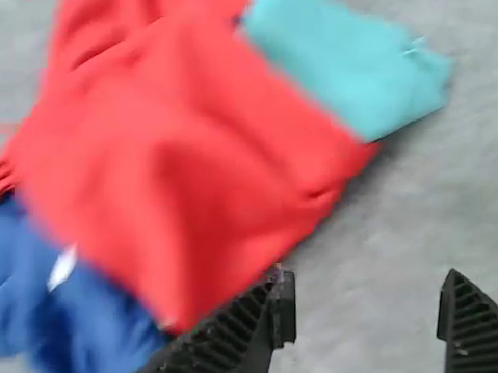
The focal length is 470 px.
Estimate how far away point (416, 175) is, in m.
0.261
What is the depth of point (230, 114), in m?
0.223
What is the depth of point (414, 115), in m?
0.247
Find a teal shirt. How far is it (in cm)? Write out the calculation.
Position in the image: (351, 63)
Edges: (308, 95), (373, 17)
Span in pixels = sqrt((373 - 308)^2 + (95 - 17)^2) = 102 px
Actual span: about 5.3 cm
Depth = focal length * actual span / span in pixels = 470 * 5.3 / 102 = 24.4 cm
